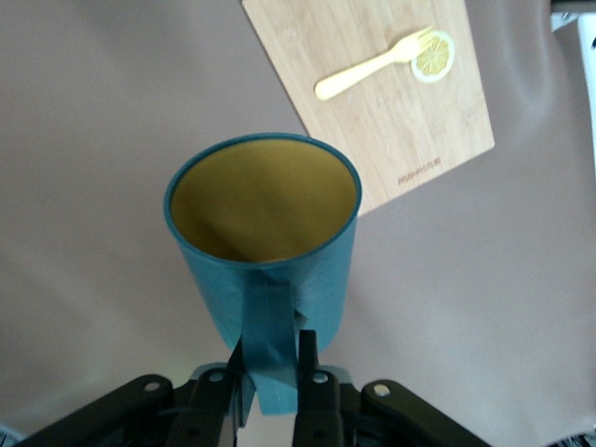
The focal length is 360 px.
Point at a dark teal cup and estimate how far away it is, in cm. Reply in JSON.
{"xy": [262, 207], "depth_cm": 18.9}
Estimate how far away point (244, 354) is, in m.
0.119
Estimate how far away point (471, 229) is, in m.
0.627
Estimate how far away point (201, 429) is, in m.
0.086
